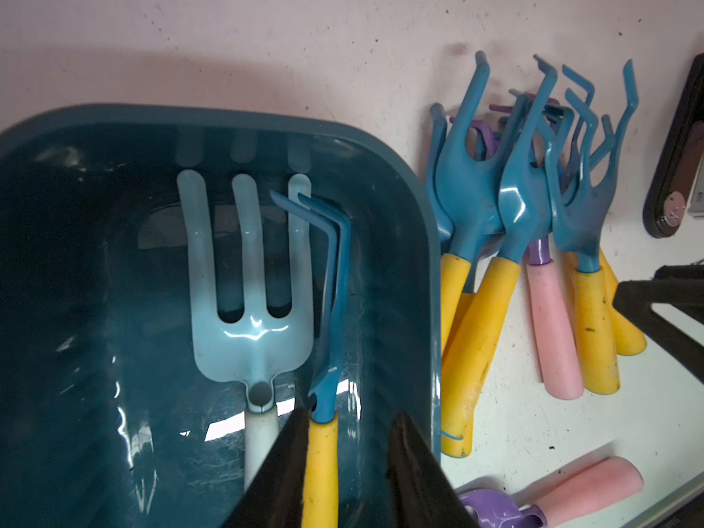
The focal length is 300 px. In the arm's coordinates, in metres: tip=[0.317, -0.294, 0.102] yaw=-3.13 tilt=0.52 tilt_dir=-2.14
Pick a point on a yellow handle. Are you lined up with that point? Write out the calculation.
Yellow handle: pixel (322, 467)
Where the gripper would land: (307, 350)
Offset right in the image ≈ 0.005 m
Offset up in the image ≈ -0.056 m
Image right, in the arm's axes = (cos(yaw), sin(yaw)) = (cos(-3.13), sin(-3.13)) = (-1.000, -0.012)
Image up, in the arm's axes = (-sin(yaw), cos(yaw)) = (0.012, -1.000)
Move = offset right · image right + offset up · image up = 0.005 · (-1.000, -0.012) + (-0.056) · (0.012, -1.000) = (-0.006, 0.056) m
Target = tip + move = (0.317, -0.294) + (-0.006, 0.056) = (0.311, -0.238) m
Length of the move = √((-0.006)² + 0.056²) = 0.056 m
Lined up (within 0.02 m)? 0.056 ≥ 0.02, so no
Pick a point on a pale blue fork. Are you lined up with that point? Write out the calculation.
Pale blue fork: pixel (249, 282)
Where the gripper would land: (307, 350)
Offset right in the image ≈ -0.031 m
Offset up in the image ≈ 0.037 m
Image right, in the arm's axes = (cos(yaw), sin(yaw)) = (cos(-3.13), sin(-3.13)) = (-1.000, -0.012)
Image up, in the arm's axes = (-sin(yaw), cos(yaw)) = (0.012, -1.000)
Move = offset right · image right + offset up · image up = -0.031 · (-1.000, -0.012) + 0.037 · (0.012, -1.000) = (0.031, -0.037) m
Target = tip + move = (0.317, -0.294) + (0.031, -0.037) = (0.348, -0.331) m
Length of the move = √(0.031² + (-0.037)²) = 0.048 m
Lined up (within 0.02 m)? 0.048 ≥ 0.02, so no
